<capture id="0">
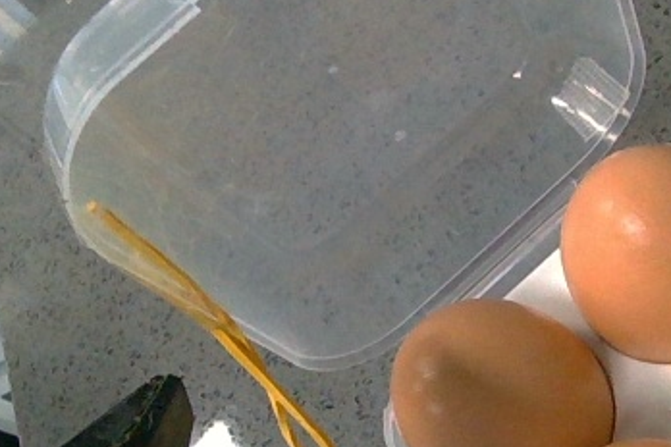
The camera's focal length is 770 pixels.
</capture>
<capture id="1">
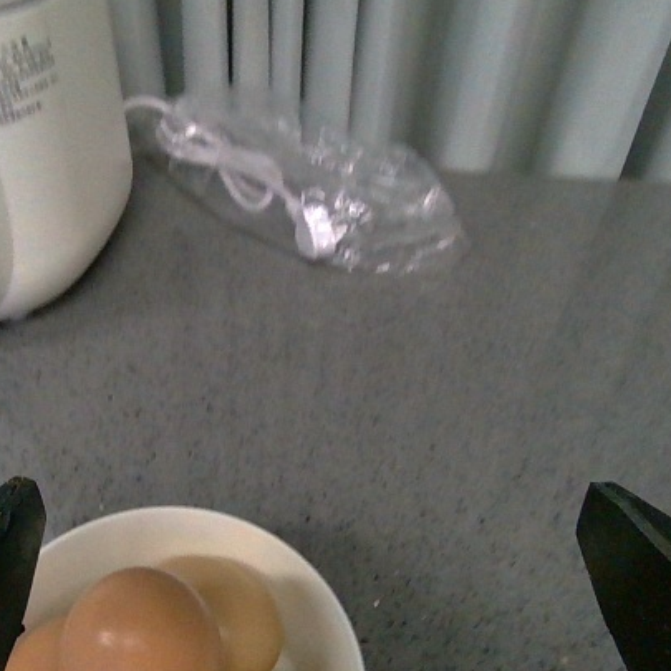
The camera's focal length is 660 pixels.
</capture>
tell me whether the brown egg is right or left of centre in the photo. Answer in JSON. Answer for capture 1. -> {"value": "left"}
